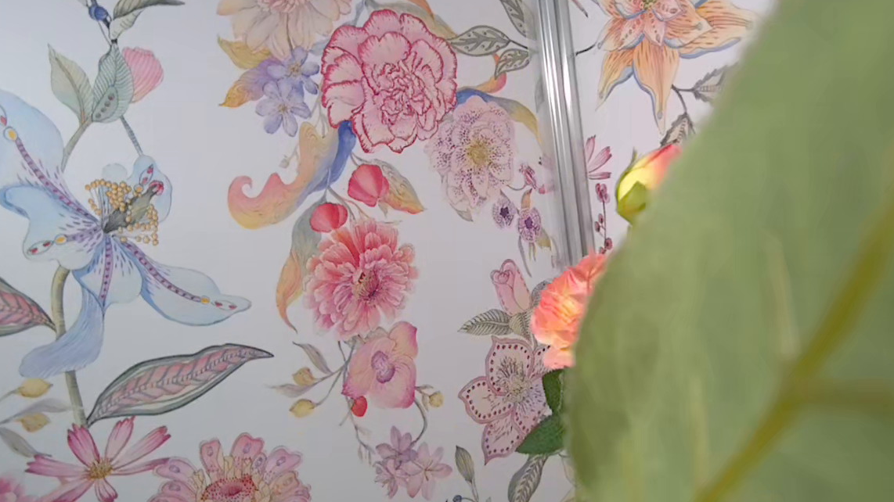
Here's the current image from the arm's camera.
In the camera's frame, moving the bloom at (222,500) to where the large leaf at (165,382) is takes 4.1 cm left, 11.9 cm up and 2.9 cm back.
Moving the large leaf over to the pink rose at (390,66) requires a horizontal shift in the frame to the right.
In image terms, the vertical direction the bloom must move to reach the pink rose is up.
